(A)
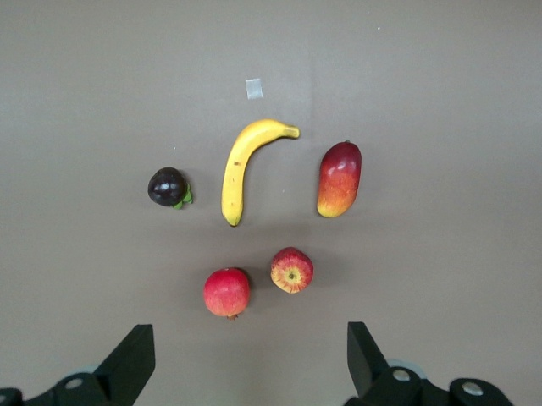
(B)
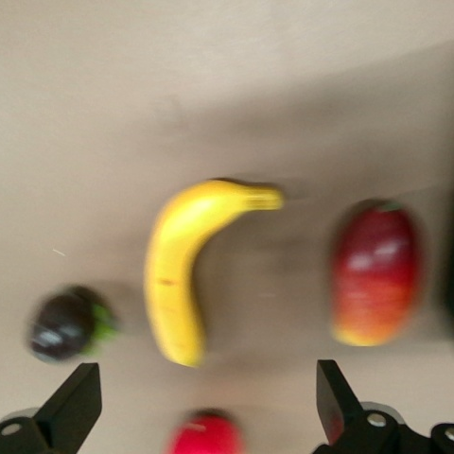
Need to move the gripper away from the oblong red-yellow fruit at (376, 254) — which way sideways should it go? Left.
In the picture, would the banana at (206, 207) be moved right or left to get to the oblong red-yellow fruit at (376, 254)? Right.
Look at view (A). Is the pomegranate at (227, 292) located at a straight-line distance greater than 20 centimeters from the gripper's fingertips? Yes.
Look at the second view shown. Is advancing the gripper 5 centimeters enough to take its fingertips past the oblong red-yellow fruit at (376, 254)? No.
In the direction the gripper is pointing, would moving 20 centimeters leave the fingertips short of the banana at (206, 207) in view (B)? No.
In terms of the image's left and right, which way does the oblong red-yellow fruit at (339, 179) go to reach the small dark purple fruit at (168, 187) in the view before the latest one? Left.
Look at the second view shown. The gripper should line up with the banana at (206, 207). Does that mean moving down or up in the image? Up.
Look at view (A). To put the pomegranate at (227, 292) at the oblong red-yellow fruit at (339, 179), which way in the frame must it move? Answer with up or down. Up.
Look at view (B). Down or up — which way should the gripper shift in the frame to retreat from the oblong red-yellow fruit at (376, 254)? Down.
